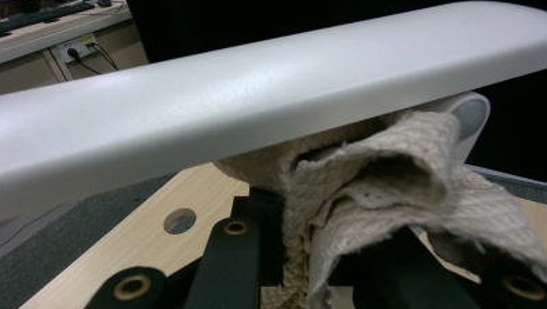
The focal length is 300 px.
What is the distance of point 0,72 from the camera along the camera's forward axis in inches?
44.24

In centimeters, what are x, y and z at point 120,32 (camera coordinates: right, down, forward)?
(-74.3, -59.2, 144.0)

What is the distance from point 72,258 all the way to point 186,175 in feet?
3.378

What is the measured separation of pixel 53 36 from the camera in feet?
3.983

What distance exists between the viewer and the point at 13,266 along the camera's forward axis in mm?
1201

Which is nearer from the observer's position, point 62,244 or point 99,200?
point 62,244

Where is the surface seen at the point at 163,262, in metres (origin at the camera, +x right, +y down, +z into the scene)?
(-0.145, 0.143, 0.388)

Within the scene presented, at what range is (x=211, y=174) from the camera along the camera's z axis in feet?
1.704

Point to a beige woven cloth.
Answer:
(390, 185)

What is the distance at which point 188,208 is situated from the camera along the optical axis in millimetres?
462

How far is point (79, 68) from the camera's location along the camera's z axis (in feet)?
4.405

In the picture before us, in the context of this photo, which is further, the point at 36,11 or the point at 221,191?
the point at 36,11

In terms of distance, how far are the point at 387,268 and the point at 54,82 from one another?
1.614 metres

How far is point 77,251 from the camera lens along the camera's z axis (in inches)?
48.08

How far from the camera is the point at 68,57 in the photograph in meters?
1.296

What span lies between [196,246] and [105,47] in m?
1.372

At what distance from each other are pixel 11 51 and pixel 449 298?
5.027 ft

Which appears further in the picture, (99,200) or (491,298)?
(99,200)
